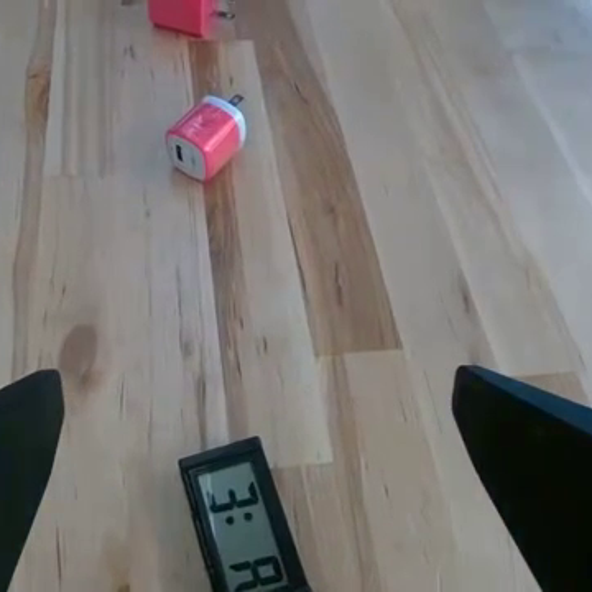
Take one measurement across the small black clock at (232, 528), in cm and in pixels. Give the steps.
True size: about 3.4 cm
Endpoints: (199, 539), (283, 513)
Apparent size = sqrt((283 - 199)^2 + (539 - 513)^2) = 88 px
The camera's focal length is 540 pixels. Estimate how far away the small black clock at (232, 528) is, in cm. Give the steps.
Depth = focal length * true size / apparent size = 540 * 3.4 / 88 = 20.9 cm
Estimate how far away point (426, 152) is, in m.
0.321
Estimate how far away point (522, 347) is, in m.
0.261
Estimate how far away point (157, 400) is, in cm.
24.0
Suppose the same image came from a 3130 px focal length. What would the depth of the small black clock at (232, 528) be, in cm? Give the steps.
Depth = focal length * true size / apparent size = 3130 * 3.4 / 88 = 120.9 cm
